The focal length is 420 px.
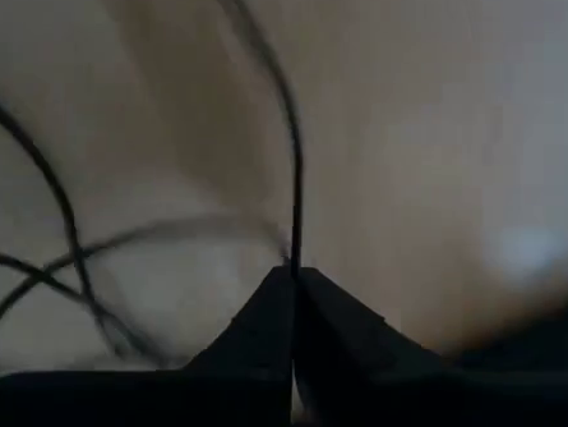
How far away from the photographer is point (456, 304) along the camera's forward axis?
18.3 centimetres

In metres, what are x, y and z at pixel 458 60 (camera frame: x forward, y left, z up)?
(0.111, -0.046, 0.040)

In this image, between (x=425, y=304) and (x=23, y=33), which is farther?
(x=425, y=304)

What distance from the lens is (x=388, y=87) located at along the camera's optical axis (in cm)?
11.0

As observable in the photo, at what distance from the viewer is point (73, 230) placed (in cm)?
10.8

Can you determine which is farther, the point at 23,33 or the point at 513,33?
the point at 513,33

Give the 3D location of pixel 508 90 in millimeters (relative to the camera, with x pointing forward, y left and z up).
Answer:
(122, -64, 35)

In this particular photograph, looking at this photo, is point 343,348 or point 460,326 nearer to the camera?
point 343,348

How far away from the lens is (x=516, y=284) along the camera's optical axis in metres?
0.187

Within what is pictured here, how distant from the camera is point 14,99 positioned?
0.278 feet

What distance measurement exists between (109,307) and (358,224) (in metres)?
0.083

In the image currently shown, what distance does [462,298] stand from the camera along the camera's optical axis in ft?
0.595

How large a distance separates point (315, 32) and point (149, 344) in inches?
4.44

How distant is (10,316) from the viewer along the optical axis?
0.387ft

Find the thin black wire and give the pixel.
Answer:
(295, 173)

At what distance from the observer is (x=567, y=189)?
0.516 feet

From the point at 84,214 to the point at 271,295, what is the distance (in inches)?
2.21

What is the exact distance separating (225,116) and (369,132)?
1.61 inches
